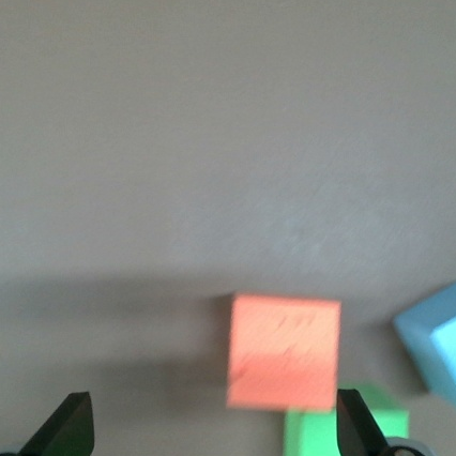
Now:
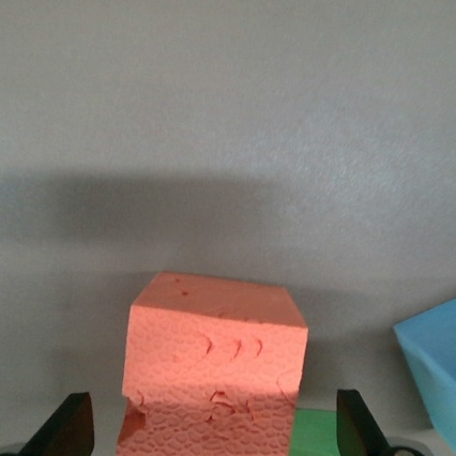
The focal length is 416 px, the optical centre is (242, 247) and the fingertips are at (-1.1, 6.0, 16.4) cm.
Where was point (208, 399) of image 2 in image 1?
[282, 352]
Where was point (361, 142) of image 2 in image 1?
[356, 201]
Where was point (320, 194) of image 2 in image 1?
[332, 235]
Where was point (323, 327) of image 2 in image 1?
[344, 323]
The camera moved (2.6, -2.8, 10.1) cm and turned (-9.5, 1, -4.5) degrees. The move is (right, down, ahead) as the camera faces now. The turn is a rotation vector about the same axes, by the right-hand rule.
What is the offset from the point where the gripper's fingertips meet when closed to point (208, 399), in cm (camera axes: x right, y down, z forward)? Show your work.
Same point in image 1: (282, 352)
Lens distortion: small
With the camera's turn undone = (282, 352) rotated by (9.5, -1, 4.5) degrees = (268, 283)
Parallax in y = 283 - 399 = -116 px
Pixels from centre = 283 - 247 = 36 px
Depth = (focal length * move down - pixels from centre * move ahead) / parallax = (416 * (-2.8) - 36 * 10.1) / (-116) = (-1164.8 - 363.6) / (-116) = -1528.4 / (-116) = 13.2 cm
Right of the camera = (x - centre x) * depth / focal length = (208 - 242) * 13.2 / 416 = -1.1 cm
Down from the camera = (y - centre y) * depth / focal length = (399 - 247) * 13.2 / 416 = 4.8 cm
Offset = (right, down, depth) - fingertips = (-1.1, 4.8, 13.2) - (-1.1, 6.0, 16.4) = (0.0, -1.2, -3.2) cm
Between the fingers? maybe
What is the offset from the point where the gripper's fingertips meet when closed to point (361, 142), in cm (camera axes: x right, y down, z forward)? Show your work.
Same point in image 1: (356, 201)
Lens distortion: small
With the camera's turn undone = (356, 201) rotated by (9.5, -1, 4.5) degrees = (358, 139)
Parallax in x = 358 - 361 = -3 px, too small to triangulate
Depth: about 18.2 cm
Right of the camera = (x - centre x) * depth / focal length = (361 - 242) * 18.2 / 416 = 5.2 cm
Down from the camera = (y - centre y) * depth / focal length = (142 - 247) * 18.2 / 416 = -4.6 cm
Offset = (right, down, depth) - fingertips = (5.2, -4.6, 18.2) - (-1.1, 6.0, 16.4) = (6.3, -10.6, 1.8) cm
Between the fingers? no
